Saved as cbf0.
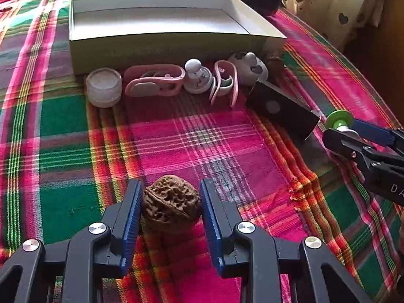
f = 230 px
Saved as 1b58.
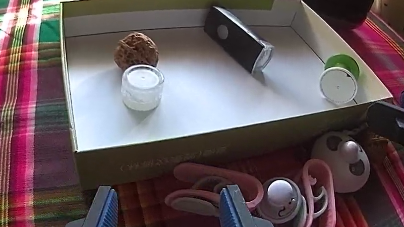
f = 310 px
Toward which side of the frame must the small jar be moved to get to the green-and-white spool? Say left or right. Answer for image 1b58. Right
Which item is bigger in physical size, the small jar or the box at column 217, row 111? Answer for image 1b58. The box
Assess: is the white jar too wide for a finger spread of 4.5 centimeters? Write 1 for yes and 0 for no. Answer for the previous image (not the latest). 0
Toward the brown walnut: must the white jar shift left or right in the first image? Right
